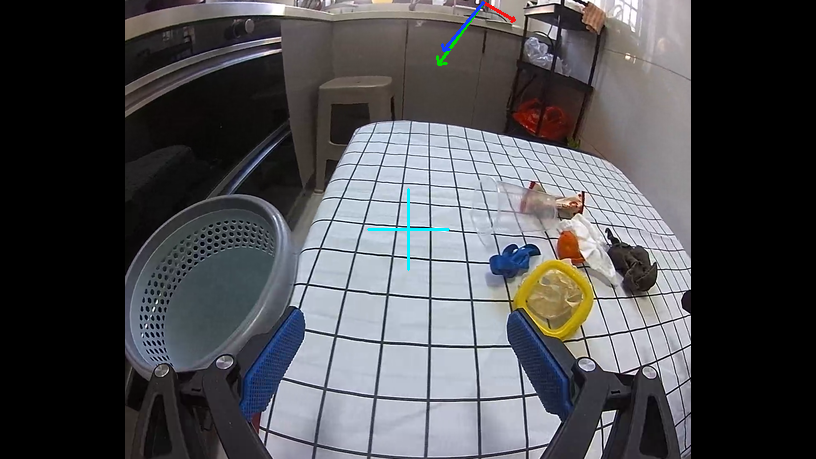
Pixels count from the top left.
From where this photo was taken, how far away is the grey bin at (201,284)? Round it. Approx. 31 centimeters
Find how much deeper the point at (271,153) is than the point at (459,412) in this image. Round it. Approx. 52 centimeters
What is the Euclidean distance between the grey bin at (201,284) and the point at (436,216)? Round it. Approx. 39 centimeters
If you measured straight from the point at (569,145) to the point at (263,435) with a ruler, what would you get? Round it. Approx. 115 centimeters
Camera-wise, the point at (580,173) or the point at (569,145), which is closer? The point at (580,173)
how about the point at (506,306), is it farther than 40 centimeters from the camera No
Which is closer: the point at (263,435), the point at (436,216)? The point at (263,435)
